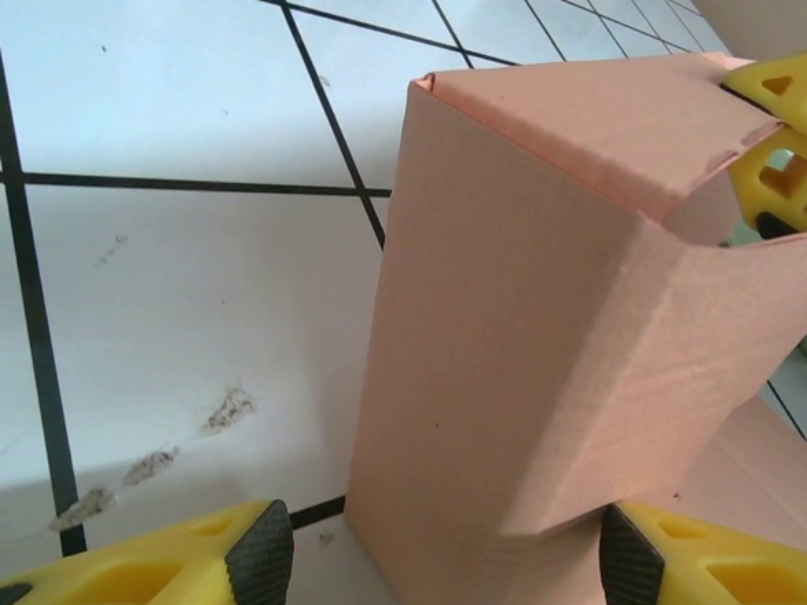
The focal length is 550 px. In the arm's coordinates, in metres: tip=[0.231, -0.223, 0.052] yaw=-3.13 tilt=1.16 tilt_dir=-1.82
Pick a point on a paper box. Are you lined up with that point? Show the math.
Paper box: pixel (569, 332)
Spot straight below the gripper: (445, 527)
Gap right in the picture ≈ -0.010 m (as if seen from straight overhead; perspective puts the point's pixel right of the landing spot)
Gap up in the picture ≈ 0.011 m
Picture right, in the arm's axes = (cos(yaw), sin(yaw)) = (cos(-3.13), sin(-3.13)) = (-1.000, -0.012)
Picture up, in the arm's axes = (-sin(yaw), cos(yaw)) = (0.012, -1.000)
Move = gap right × picture right + gap up × picture up = -0.010 × (-1.000, -0.012) + 0.011 × (0.012, -1.000) = (0.010, -0.011) m
New position = tip + move = (0.231, -0.223) + (0.010, -0.011) = (0.241, -0.234) m
Length of the move = √(0.010² + (-0.011)²) = 0.015 m
Lined up (within 0.02 m)? 0.015 < 0.02, so yes
